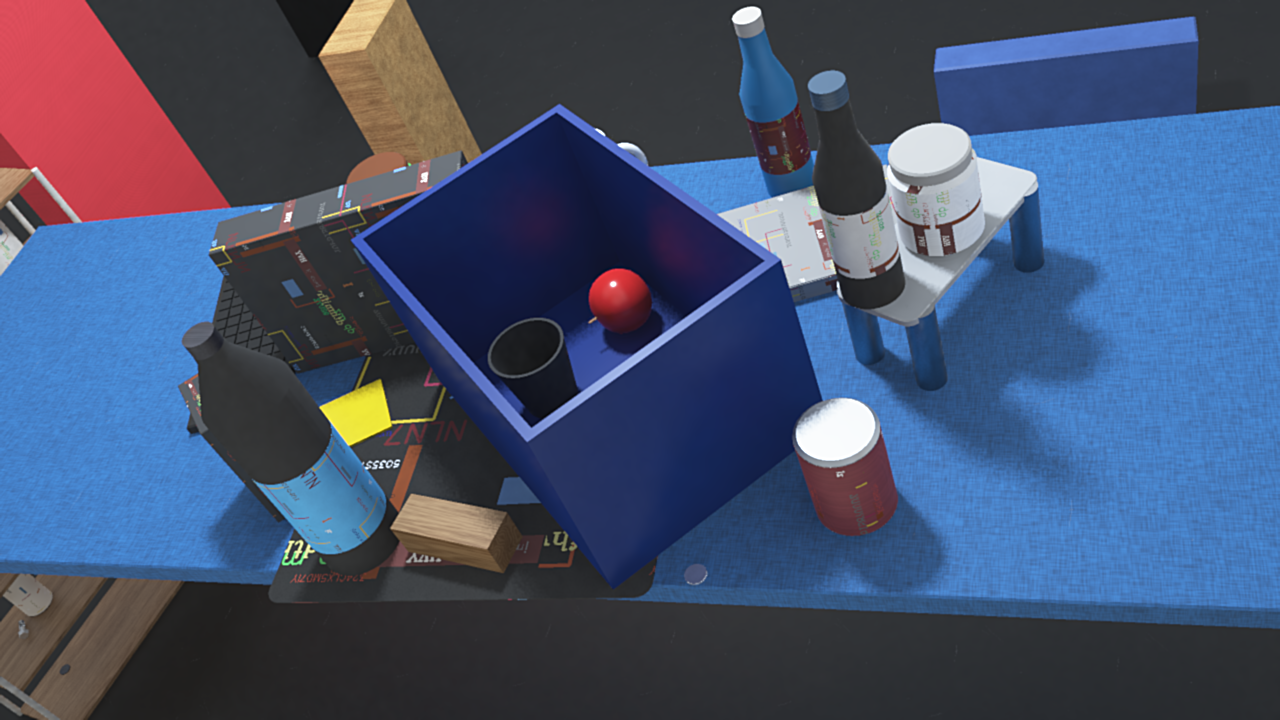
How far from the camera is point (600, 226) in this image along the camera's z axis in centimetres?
136.2

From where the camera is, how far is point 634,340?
1306mm

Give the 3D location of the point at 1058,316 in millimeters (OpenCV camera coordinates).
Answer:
(404, -42, 1159)

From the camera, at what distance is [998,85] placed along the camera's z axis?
229.8 cm

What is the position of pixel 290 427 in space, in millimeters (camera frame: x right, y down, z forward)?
(-310, 60, 1065)

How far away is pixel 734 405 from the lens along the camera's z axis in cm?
106.1

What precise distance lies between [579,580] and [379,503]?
8.73 inches

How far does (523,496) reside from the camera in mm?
1207

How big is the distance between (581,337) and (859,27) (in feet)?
5.978

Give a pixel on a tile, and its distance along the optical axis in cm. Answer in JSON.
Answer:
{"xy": [360, 413], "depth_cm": 135.9}

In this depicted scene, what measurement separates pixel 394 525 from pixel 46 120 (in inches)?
61.36

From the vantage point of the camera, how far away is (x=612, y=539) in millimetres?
1062

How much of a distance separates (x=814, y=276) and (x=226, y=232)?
64.6 cm

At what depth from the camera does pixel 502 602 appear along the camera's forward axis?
6.704ft

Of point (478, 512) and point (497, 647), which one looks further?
point (497, 647)

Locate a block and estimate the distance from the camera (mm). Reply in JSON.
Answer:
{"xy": [457, 532], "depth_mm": 1145}

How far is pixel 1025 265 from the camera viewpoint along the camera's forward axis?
120.2 cm

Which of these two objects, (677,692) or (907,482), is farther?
(677,692)

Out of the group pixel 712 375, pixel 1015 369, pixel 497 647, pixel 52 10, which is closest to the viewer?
pixel 712 375
